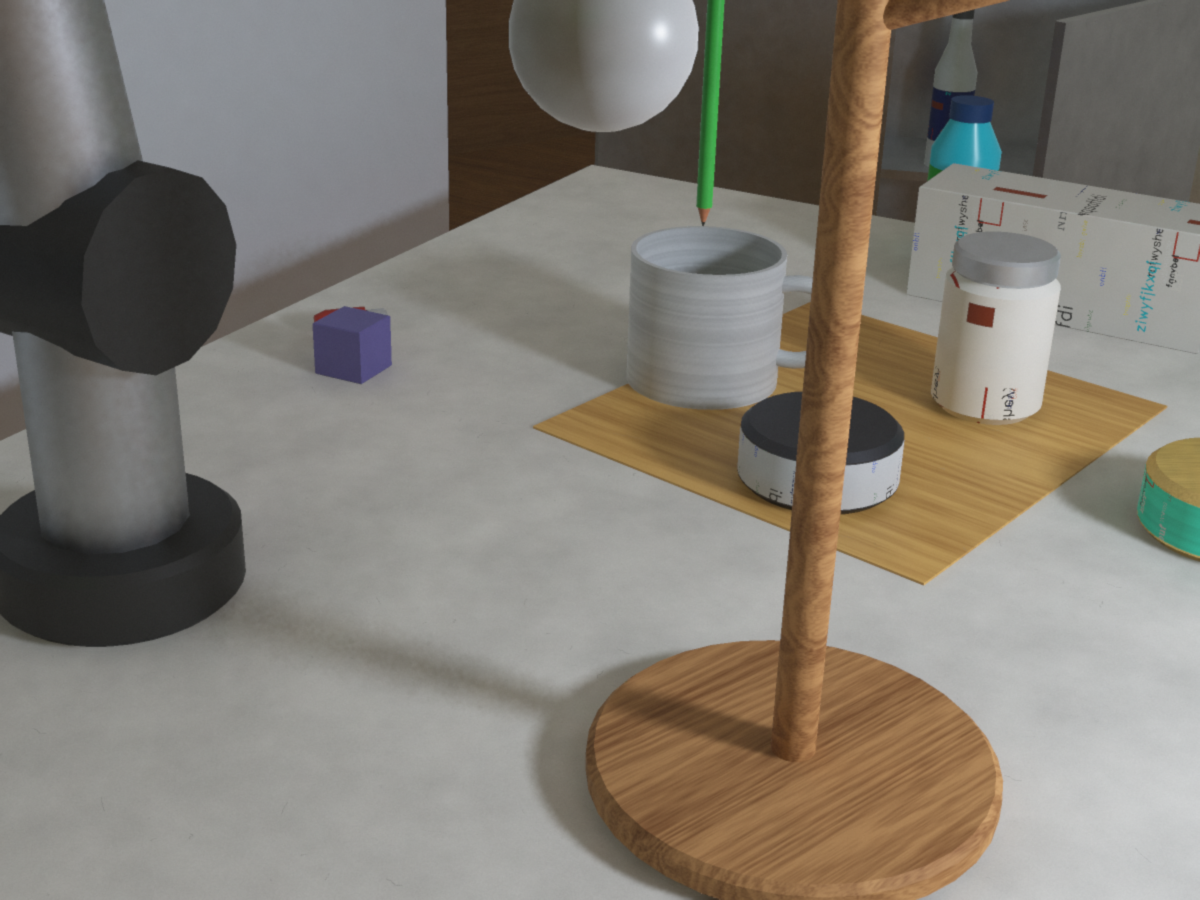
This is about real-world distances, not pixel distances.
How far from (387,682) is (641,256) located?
37.0 cm

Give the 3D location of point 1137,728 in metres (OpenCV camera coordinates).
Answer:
(0.220, 0.114, 0.653)

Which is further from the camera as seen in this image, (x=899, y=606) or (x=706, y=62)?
(x=899, y=606)

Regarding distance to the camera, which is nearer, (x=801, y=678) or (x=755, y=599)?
(x=801, y=678)

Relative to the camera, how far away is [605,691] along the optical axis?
667 mm

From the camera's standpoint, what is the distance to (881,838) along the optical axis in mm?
565

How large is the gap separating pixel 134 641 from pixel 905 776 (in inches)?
12.98

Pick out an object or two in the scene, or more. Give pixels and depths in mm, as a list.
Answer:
- jar (996, 327): 884 mm
- mug (708, 316): 898 mm

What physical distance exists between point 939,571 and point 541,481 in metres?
0.212

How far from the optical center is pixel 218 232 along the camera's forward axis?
663 mm

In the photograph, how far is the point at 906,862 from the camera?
55.4 centimetres

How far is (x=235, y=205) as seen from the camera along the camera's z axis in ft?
4.029

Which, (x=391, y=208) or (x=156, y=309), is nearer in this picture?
(x=156, y=309)

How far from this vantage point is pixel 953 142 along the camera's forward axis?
1.138 metres

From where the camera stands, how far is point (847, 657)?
0.669 meters

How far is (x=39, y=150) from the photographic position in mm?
603

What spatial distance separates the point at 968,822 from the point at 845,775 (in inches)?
1.90

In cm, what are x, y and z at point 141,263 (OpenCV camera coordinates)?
(-18.1, -7.4, 63.0)
